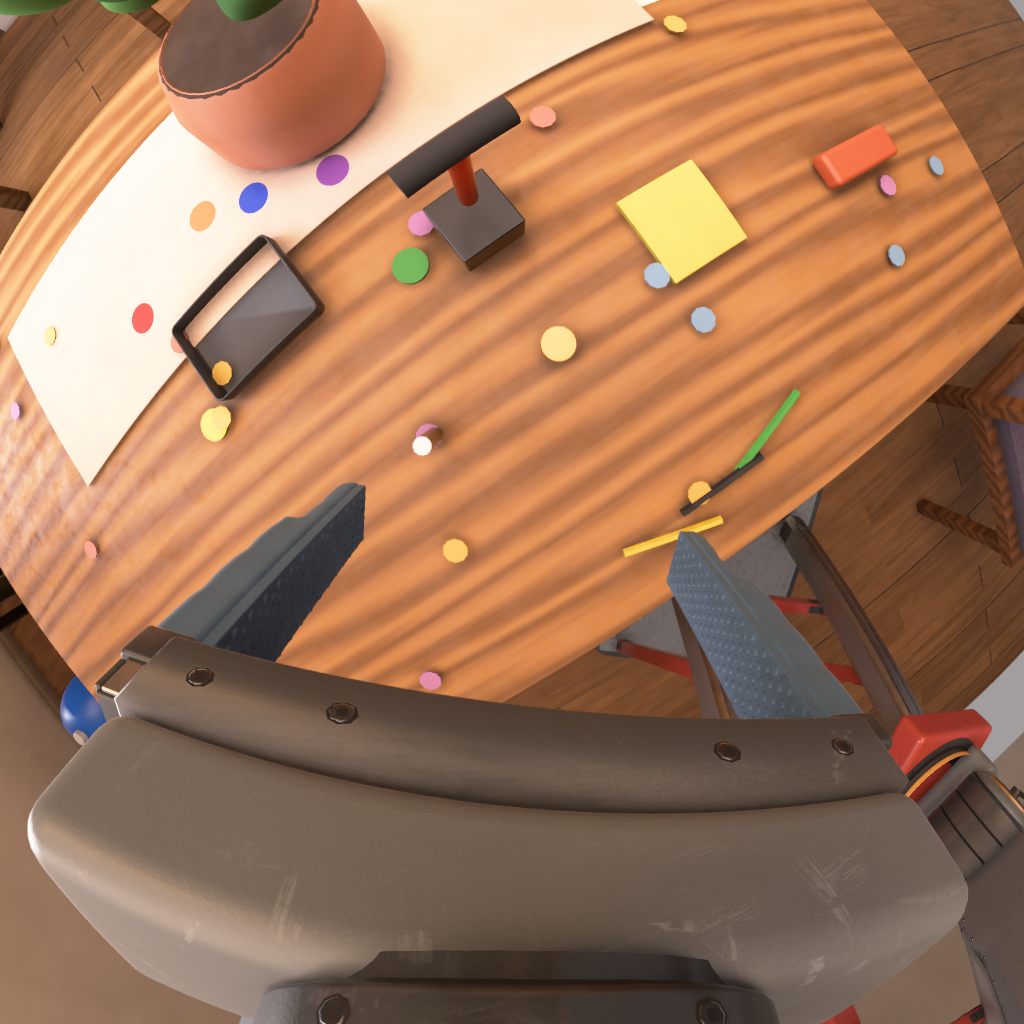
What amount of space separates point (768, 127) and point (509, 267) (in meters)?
0.411

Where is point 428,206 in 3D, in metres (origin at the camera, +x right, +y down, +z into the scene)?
(-0.089, -0.327, 0.481)

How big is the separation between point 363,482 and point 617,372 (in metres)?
0.340

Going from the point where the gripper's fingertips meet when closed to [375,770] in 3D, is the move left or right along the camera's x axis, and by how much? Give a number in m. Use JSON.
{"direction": "left", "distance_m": 0.021}

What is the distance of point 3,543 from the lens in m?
0.667

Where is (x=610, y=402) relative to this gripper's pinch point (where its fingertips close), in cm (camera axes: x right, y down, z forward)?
(11.4, -14.0, 39.2)

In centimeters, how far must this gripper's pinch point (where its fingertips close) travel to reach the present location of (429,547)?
46.0

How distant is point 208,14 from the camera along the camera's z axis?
11.56 inches

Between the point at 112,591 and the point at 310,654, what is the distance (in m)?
0.387

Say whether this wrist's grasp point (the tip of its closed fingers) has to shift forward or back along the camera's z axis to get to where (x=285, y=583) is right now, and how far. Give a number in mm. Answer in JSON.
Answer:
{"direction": "back", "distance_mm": 80}

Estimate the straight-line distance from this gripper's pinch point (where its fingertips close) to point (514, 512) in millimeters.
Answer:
431

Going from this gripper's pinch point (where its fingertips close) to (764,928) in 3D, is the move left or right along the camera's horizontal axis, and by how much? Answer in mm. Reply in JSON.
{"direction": "right", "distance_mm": 24}

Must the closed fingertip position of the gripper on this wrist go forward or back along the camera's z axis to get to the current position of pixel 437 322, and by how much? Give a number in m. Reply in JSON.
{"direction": "forward", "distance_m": 0.367}

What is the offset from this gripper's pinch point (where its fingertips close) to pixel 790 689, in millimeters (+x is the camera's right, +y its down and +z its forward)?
(63, 33, -101)

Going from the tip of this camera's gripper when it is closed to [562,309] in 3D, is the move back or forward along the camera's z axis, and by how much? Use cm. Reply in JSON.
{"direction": "forward", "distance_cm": 36.1}

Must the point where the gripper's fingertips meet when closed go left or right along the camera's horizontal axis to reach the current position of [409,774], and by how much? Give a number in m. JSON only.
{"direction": "left", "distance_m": 0.017}

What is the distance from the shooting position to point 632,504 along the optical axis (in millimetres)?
635

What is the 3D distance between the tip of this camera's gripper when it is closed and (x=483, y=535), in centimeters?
44.2

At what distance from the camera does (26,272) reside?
0.528 meters

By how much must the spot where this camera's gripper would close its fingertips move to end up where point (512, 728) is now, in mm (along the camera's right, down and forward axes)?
(-4, 22, -137)
